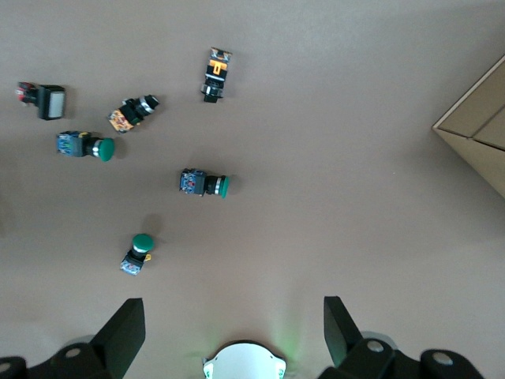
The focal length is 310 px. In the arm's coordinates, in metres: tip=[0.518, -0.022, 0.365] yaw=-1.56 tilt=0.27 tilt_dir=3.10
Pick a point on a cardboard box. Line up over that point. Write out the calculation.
Cardboard box: pixel (472, 126)
Going straight down, the gripper lands at: (248, 142)
Gap right in the picture ≈ 0.318 m
Gap up in the picture ≈ 0.038 m
Picture right, in the arm's axes = (cos(yaw), sin(yaw)) = (cos(-1.56), sin(-1.56)) = (0.011, -1.000)
Picture up, in the arm's axes = (-sin(yaw), cos(yaw)) = (1.000, 0.011)
Move = gap right * picture right + gap up * picture up = 0.318 * (0.011, -1.000) + 0.038 * (1.000, 0.011) = (0.041, -0.318) m
Target = tip + move = (0.518, -0.022) + (0.041, -0.318) = (0.559, -0.340) m
Length of the move = sqrt(0.041^2 + (-0.318)^2) = 0.321 m
Already lined up (within 0.02 m)? 0.321 >= 0.02, so no
